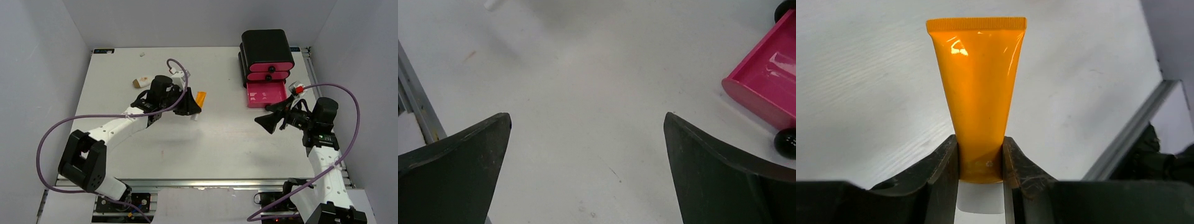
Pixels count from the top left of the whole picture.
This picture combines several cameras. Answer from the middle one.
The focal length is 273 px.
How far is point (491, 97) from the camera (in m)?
0.433
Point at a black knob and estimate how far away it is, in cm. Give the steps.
Pixel: (792, 142)
Edges: (793, 127), (793, 159)
Size in the image = 159 - 127 = 32 px
Physical size ~ 2.9 cm
Depth = focal length * physical size / size in the image = 273 * 2.9 / 32 = 24.7 cm
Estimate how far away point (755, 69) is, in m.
0.312
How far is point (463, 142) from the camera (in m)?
0.100
